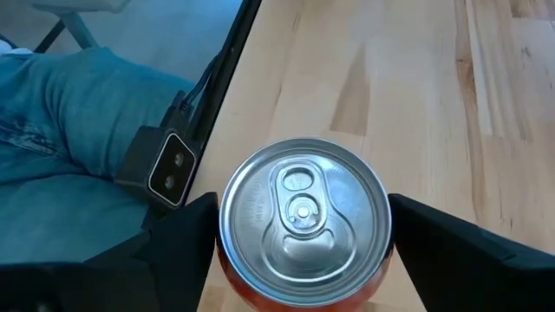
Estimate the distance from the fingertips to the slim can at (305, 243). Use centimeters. about 2.3 centimeters
